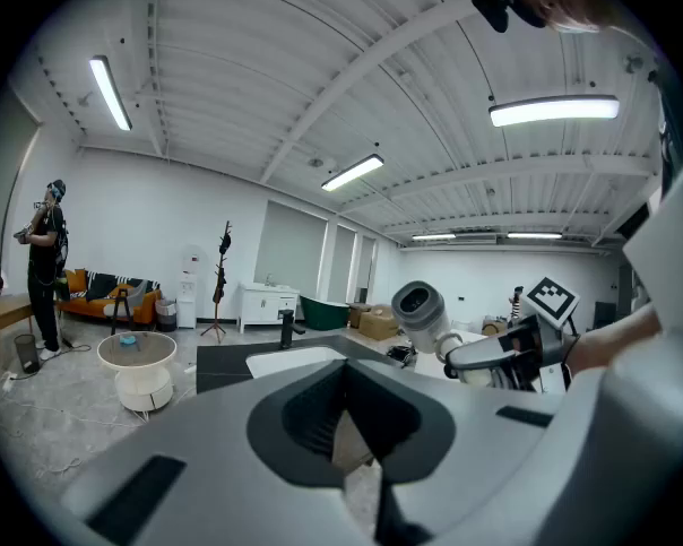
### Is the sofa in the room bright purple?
No, it's orange.

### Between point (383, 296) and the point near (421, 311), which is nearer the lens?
point near (421, 311)

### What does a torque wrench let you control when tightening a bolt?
It lets you control how much turning force is applied to the bolt.

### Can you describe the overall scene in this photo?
A wide, fisheye view shows a white-walled room with a corrugated ceiling and bright strip lights, with gripper jaws in the foreground. An orange sofa, a round table, a coat stand and a green tub are set around the room. A person in dark clothes stands at the left, and another person's arm reaches in from the right.

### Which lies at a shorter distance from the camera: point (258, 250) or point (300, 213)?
point (258, 250)

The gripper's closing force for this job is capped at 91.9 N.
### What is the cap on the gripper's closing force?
The closing force is capped at 91.9 N.

